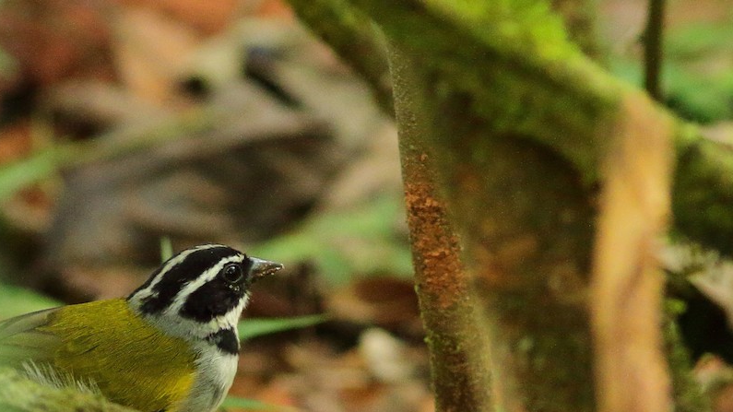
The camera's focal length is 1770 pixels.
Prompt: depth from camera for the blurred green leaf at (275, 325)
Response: About 30.9 inches.

